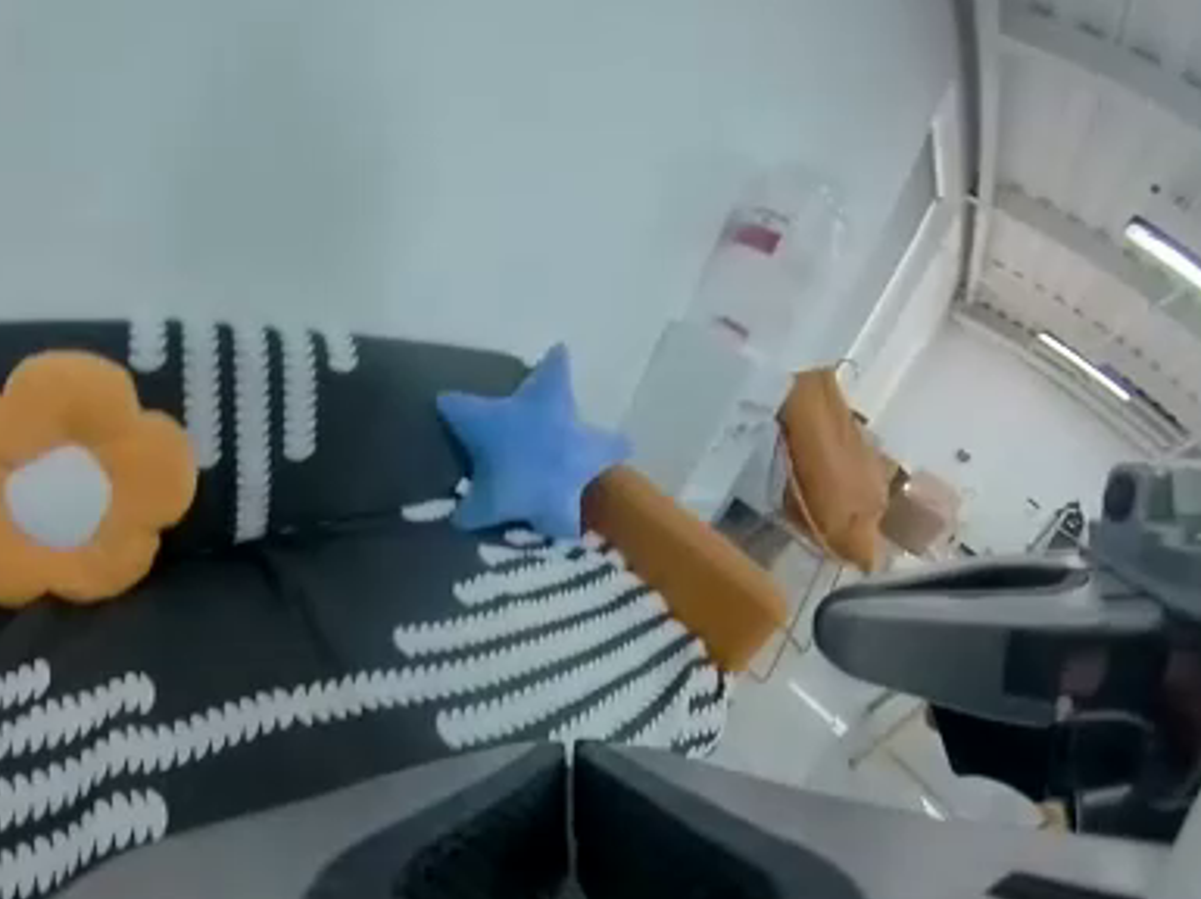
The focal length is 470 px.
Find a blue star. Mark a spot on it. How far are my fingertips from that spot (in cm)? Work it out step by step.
Where the fingertips would meet: pixel (590, 737), depth ≈ 11.0 cm
Blue star: pixel (531, 451), depth ≈ 76.7 cm
Ahead = object depth - fingertip depth = 76.7 - 11.0 = 65.7 cm
Right of the fingertips ≈ -5.0 cm
Down from the fingertips ≈ -16.6 cm
Straight-line distance = √(ahead² + right² + down²) = √(65.7² + (-5.0)² + (-16.6)²) = 67.9 cm
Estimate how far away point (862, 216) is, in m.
1.443
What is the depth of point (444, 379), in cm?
75.2
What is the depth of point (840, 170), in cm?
117.0
